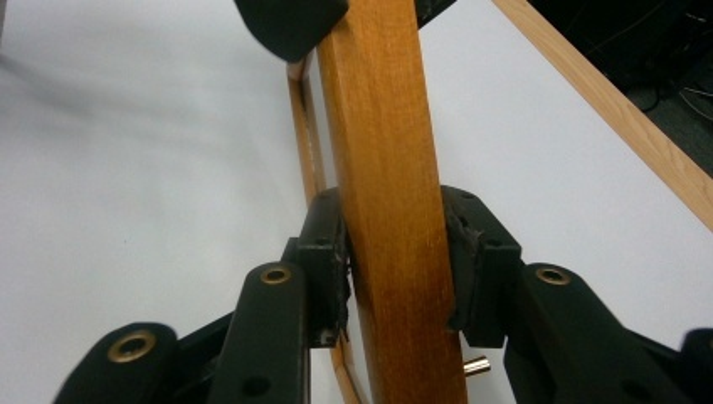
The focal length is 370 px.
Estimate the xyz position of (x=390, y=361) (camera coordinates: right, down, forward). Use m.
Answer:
(0.008, 0.036, 0.083)

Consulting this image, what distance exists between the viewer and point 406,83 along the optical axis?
7.8 centimetres

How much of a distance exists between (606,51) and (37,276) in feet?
5.292

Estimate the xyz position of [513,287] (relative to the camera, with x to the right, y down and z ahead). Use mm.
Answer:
(31, 17, 72)

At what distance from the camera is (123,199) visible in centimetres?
23.6

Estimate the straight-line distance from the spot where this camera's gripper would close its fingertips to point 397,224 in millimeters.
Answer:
32

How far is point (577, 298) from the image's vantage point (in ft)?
0.207

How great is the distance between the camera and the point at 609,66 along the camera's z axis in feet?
4.373

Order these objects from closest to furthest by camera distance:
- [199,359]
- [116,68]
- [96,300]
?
[199,359]
[96,300]
[116,68]

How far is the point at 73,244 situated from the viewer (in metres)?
0.215

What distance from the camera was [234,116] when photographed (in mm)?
289

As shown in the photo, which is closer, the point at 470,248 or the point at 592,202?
the point at 470,248

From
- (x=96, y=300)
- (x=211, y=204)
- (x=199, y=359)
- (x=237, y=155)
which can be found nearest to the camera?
(x=199, y=359)

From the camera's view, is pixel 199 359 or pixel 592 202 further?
pixel 592 202

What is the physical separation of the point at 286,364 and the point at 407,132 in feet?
0.171

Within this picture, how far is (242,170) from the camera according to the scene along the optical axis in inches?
10.32

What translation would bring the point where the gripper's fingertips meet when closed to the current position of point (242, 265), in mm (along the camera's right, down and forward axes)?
(-78, 32, 111)

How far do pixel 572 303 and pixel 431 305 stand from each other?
1.14 inches

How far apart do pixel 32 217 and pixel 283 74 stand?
0.684 ft

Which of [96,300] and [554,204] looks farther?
[554,204]

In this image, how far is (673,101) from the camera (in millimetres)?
1515

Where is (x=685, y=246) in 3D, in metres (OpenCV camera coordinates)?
(0.255, 0.035, 0.281)

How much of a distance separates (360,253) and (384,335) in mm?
19

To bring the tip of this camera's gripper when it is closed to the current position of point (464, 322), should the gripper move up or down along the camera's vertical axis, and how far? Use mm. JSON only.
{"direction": "down", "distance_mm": 20}

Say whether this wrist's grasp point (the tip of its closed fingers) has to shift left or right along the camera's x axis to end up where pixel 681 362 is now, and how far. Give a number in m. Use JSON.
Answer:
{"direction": "right", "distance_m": 0.042}

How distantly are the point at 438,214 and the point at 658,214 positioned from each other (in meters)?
0.313

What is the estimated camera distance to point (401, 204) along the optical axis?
0.080 meters
